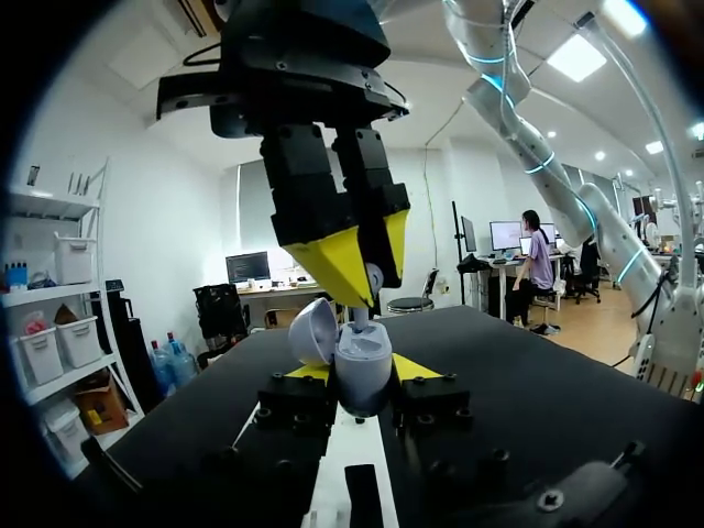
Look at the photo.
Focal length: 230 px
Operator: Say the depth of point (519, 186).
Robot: 272.1 centimeters
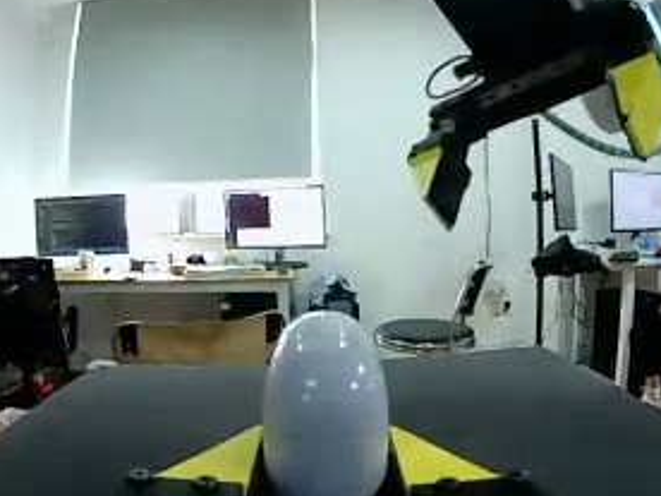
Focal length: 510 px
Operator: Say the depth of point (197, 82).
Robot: 284.2 centimeters
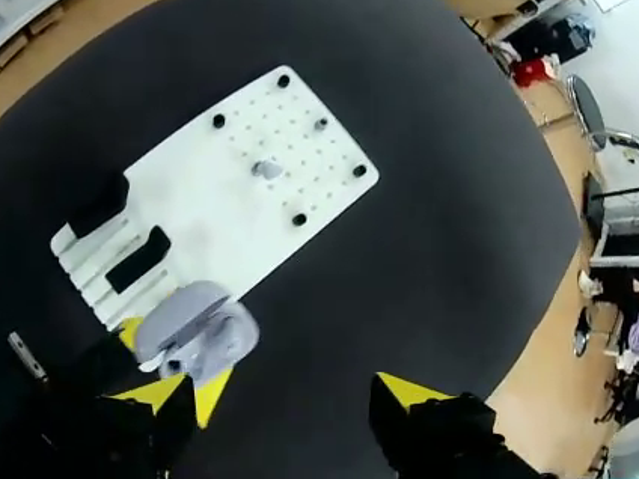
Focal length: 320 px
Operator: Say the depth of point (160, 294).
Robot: 24.8 centimeters
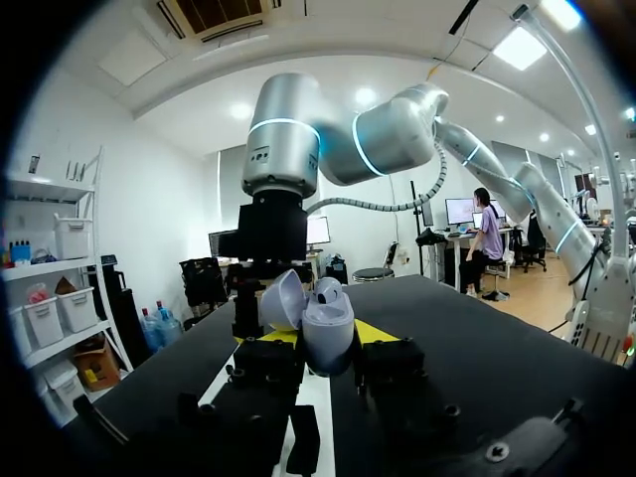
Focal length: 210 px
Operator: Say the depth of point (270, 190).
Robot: 21.8 centimeters
